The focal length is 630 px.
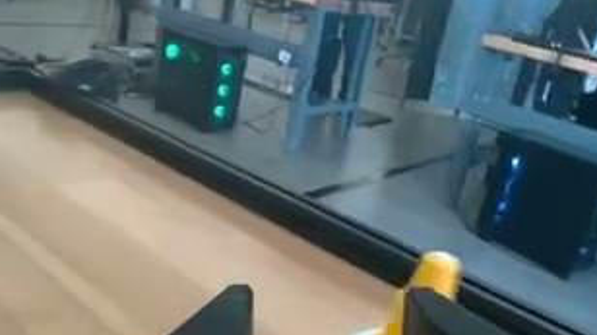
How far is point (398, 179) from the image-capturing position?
3535 mm

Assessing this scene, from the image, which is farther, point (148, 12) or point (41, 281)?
point (148, 12)

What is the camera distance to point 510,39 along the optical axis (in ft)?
11.195

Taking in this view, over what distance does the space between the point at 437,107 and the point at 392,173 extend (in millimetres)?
782

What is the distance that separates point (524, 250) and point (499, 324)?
2.823 metres

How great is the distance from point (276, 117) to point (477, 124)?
45.52 inches

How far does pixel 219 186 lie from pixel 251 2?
3.379m

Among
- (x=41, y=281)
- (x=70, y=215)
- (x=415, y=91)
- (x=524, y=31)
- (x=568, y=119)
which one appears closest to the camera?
(x=41, y=281)

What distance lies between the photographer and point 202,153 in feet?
1.578

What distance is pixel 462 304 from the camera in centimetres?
35.1

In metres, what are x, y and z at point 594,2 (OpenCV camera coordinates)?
(1.631, -0.905, 3.567)

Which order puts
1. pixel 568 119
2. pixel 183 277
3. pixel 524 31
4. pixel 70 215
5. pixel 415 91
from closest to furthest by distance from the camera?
pixel 183 277 < pixel 70 215 < pixel 568 119 < pixel 524 31 < pixel 415 91

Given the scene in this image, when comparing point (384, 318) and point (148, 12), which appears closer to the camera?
point (384, 318)

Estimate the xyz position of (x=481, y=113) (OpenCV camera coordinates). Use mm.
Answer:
(981, -287, 3426)

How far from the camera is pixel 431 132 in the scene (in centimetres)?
418.4

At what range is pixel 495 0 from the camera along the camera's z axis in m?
3.877

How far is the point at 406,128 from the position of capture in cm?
428.7

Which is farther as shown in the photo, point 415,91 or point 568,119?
point 415,91

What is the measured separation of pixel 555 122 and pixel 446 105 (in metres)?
1.045

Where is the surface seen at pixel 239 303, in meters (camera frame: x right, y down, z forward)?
(-0.009, 0.020, 0.090)

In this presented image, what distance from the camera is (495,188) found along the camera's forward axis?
3.119m

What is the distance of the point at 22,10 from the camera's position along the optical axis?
4.369m

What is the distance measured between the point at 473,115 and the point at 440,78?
68.2 cm
